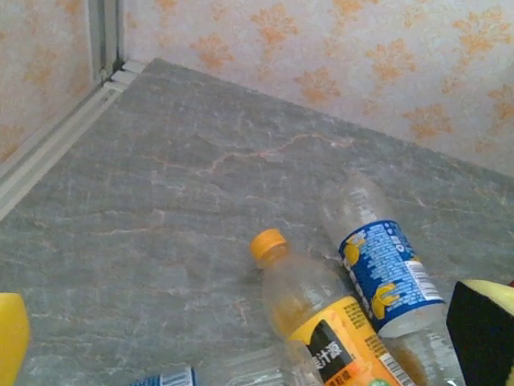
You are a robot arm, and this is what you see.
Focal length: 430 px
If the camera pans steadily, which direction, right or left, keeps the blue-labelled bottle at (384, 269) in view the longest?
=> Right
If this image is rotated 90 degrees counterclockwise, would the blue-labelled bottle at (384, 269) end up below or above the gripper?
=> Above
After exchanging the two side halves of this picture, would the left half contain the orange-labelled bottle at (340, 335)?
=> Yes
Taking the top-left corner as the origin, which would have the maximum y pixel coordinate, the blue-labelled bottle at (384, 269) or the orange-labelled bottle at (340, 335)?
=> The orange-labelled bottle
